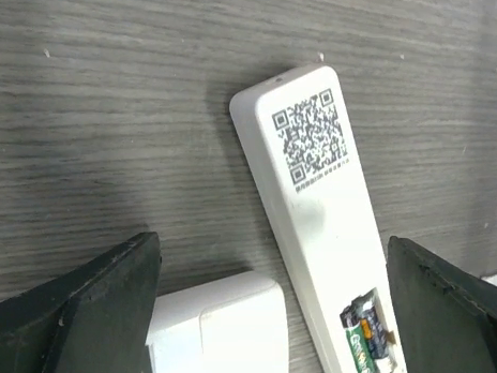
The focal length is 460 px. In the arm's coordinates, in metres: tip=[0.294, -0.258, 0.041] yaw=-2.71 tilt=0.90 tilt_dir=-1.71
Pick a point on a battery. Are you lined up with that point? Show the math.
Battery: at (348, 317)
Where the gripper would land, going straight down: (231, 231)
Error right in the picture ≈ 0.042 m
Error up in the picture ≈ -0.037 m
Picture right, in the arm's axes = (cos(yaw), sin(yaw)) = (cos(-2.71), sin(-2.71)) = (-0.908, -0.418)
Picture up, in the arm's axes = (-sin(yaw), cos(yaw)) = (0.418, -0.908)
Move = error right × picture right + error up × picture up = 0.042 × (-0.908, -0.418) + (-0.037) × (0.418, -0.908) = (-0.054, 0.016) m
New position = tip + move = (0.294, -0.258) + (-0.054, 0.016) = (0.240, -0.242) m
Length of the move = √((-0.054)² + 0.016²) = 0.056 m
Lined up (within 0.02 m)? 0.056 ≥ 0.02, so no
